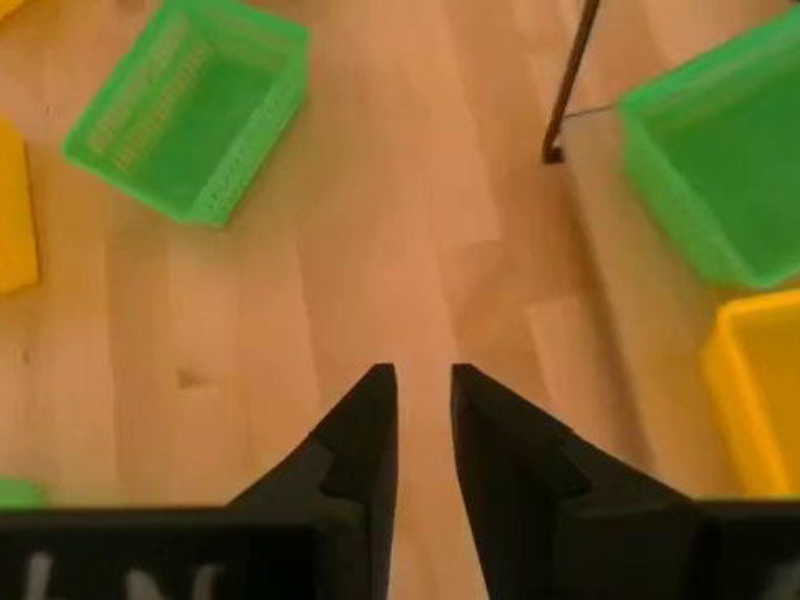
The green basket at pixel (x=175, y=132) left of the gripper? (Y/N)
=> Y.
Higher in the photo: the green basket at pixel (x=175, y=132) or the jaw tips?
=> In the photo, the green basket at pixel (x=175, y=132) appears higher than the jaw tips.
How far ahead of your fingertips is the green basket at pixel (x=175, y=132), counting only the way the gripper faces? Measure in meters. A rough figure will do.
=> Estimated 0.33 meters.
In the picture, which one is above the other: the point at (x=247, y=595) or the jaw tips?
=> In the picture, the jaw tips are above the point at (x=247, y=595).
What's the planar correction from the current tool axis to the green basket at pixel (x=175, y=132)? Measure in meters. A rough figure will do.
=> Move the gripper 0.16 meters to the left and 0.03 meters up.
